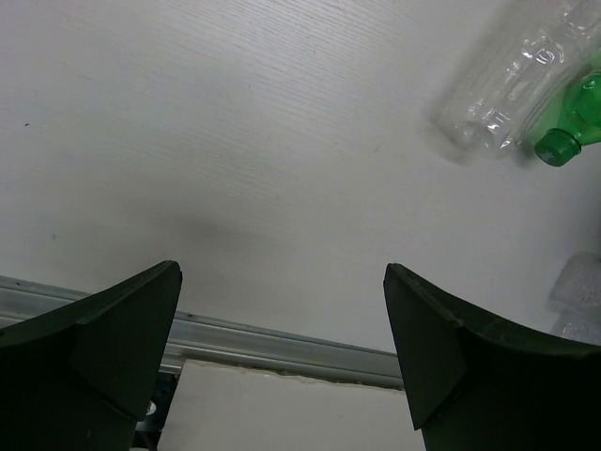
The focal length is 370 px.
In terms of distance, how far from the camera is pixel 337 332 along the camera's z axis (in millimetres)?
387

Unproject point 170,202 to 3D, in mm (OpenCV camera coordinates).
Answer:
(-101, -22, 304)

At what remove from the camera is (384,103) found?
1.016 ft

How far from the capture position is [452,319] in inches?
3.41

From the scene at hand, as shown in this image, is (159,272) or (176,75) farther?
(176,75)

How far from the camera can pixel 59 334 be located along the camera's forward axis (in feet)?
0.252

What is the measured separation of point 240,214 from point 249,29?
144mm

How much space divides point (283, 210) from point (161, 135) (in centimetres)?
11.6

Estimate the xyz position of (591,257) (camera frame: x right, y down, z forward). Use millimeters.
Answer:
(346, 33, 423)

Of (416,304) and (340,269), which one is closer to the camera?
(416,304)

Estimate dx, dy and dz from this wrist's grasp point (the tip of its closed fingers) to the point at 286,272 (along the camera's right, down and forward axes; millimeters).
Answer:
(-1, 25, 200)

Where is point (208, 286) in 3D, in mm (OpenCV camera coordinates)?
(-78, 52, 338)

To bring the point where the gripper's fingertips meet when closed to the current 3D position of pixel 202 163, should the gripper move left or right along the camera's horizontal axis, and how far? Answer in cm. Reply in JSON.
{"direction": "left", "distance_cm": 6.8}

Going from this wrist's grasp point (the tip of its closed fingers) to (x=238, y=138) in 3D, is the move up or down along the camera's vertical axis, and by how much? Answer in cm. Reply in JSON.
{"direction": "up", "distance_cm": 8.9}

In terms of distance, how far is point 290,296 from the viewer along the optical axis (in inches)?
14.17

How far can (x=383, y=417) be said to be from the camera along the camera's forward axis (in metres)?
0.443

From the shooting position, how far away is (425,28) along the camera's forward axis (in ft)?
0.966

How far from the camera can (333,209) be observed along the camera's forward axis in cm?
33.6

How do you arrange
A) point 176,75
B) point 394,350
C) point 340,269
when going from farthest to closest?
point 394,350
point 340,269
point 176,75

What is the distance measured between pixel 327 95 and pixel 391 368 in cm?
30.9

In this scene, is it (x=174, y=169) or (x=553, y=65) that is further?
(x=553, y=65)

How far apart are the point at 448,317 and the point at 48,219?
0.308m

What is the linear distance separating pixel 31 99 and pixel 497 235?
16.92 inches

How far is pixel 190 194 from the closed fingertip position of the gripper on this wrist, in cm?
18.0

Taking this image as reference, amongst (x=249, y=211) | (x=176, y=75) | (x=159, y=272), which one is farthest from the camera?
(x=249, y=211)

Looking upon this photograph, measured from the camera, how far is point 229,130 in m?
0.293

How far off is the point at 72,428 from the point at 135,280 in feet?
0.156
